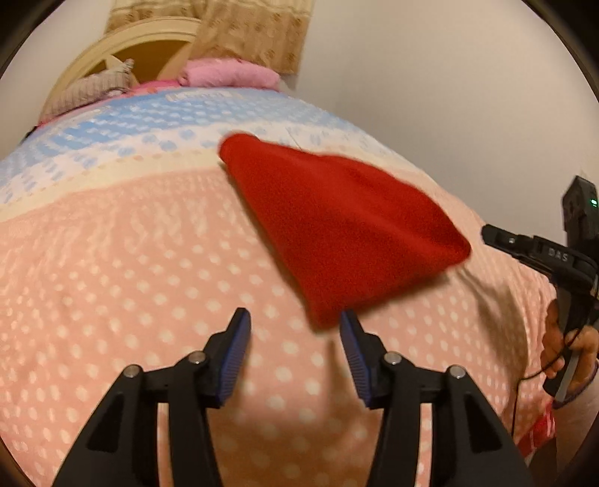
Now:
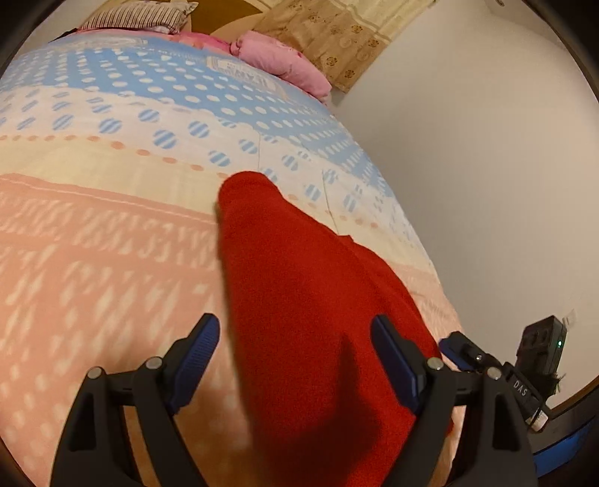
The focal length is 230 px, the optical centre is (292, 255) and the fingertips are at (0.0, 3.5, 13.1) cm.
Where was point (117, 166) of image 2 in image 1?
[144, 166]
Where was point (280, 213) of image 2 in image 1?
[266, 148]
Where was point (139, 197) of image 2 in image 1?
[166, 172]
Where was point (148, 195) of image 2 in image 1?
[171, 170]
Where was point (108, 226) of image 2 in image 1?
[151, 188]
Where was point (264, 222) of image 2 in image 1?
[256, 154]
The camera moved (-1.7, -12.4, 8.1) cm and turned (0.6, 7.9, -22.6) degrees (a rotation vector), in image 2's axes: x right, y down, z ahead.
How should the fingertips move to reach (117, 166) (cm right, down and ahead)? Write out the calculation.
In image 1: (144, 166)
Lens distortion: too large to triangulate
Depth ≈ 16.2 cm
Right of the camera ≈ -16.9 cm
Down from the camera ≈ -8.7 cm
From the fingertips = (right, down, depth) - fingertips = (-16.9, -8.7, 16.2) - (0.0, 3.5, 13.1) = (-16.9, -12.2, 3.1) cm
Between the fingers? no
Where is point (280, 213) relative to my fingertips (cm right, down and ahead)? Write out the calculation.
In image 1: (266, 148)
Lens distortion: too large to triangulate
Depth ≈ 18.4 cm
Right of the camera ≈ -0.9 cm
Down from the camera ≈ -3.5 cm
From the fingertips = (right, down, depth) - fingertips = (-0.9, -3.5, 18.4) - (0.0, 3.5, 13.1) = (-0.9, -7.0, 5.3) cm
Between the fingers? no
